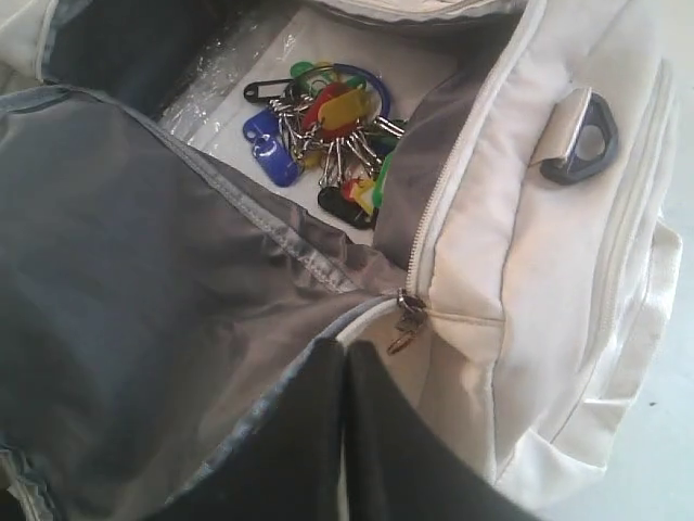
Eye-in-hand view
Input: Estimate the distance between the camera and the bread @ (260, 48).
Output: I can't see the bread here.
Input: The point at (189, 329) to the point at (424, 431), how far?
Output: The Euclidean distance from the point at (189, 329) to the point at (424, 431) measures 30 centimeters.
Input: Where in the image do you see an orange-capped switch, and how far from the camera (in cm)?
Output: I can't see the orange-capped switch here.
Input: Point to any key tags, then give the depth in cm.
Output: (326, 124), 42 centimeters
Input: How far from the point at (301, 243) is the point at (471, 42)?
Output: Between the point at (471, 42) and the point at (301, 243), the distance is 18 centimeters.
